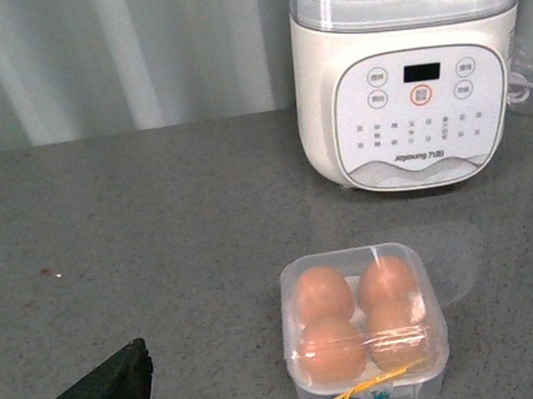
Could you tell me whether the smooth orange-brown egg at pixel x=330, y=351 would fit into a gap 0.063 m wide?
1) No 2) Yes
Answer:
2) Yes
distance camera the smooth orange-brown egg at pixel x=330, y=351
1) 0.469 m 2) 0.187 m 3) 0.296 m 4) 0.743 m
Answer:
3) 0.296 m
